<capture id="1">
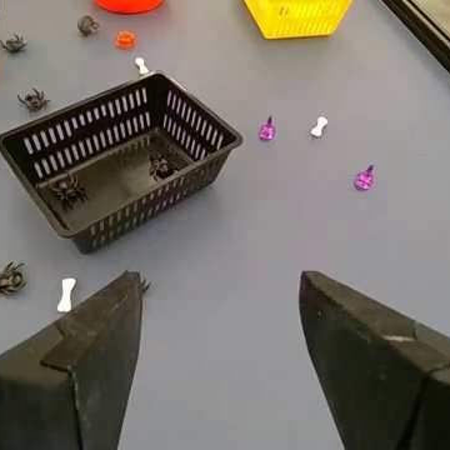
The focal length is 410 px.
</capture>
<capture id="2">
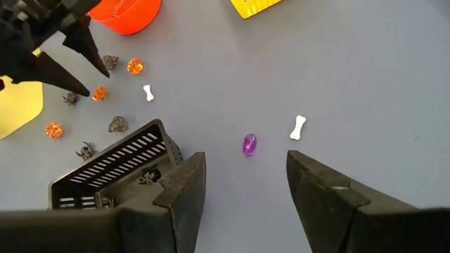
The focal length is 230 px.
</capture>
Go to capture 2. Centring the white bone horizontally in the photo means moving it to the left.
